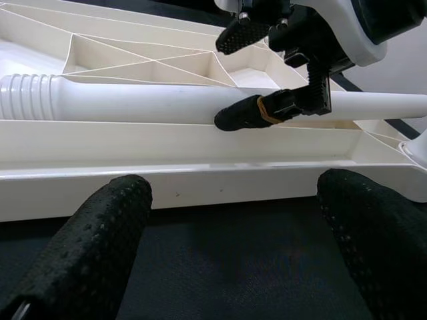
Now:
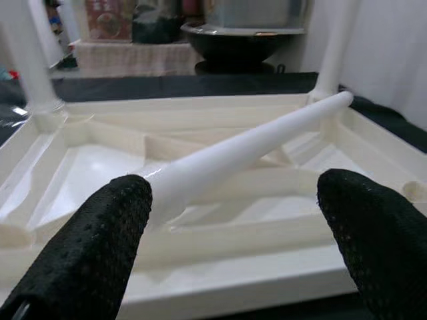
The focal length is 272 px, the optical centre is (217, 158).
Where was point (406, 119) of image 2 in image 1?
hidden
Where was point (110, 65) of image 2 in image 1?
out of view
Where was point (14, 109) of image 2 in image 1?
out of view
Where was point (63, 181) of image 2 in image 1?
out of view
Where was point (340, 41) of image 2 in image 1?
out of view
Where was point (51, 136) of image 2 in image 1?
out of view
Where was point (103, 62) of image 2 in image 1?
out of view
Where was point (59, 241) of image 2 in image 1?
on the gripper
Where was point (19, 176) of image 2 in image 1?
out of view
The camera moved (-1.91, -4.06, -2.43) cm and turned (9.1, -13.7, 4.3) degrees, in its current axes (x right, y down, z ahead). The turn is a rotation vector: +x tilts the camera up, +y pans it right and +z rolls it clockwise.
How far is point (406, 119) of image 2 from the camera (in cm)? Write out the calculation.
In image 1: hidden, so can't triangulate
Depth by eye ≈ 48.4 cm
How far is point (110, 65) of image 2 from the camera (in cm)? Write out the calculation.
In image 1: out of view, so can't triangulate
Depth by eye ≈ 101.0 cm
